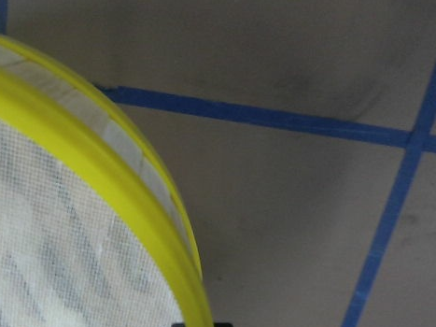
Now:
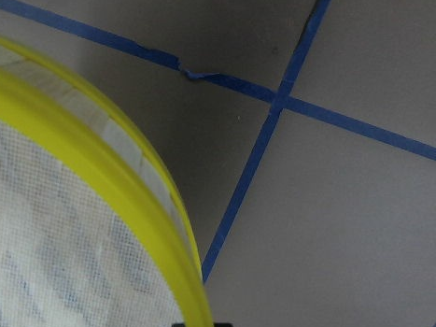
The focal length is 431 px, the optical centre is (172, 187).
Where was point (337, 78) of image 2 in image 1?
out of view
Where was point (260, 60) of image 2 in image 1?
out of view
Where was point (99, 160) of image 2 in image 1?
moved
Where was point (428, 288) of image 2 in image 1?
out of view
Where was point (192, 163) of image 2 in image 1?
out of view
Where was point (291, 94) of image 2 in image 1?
out of view
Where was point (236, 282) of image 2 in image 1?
out of view
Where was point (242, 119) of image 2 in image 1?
out of view
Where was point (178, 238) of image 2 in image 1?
moved
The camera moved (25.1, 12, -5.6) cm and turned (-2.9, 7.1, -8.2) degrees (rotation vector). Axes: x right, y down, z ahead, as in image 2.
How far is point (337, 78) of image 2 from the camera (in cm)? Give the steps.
Match in image 1: out of view, so can't triangulate
Depth by eye ≈ 33.3 cm
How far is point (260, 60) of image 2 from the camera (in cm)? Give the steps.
Match in image 1: out of view, so can't triangulate
Depth by eye ≈ 32.8 cm
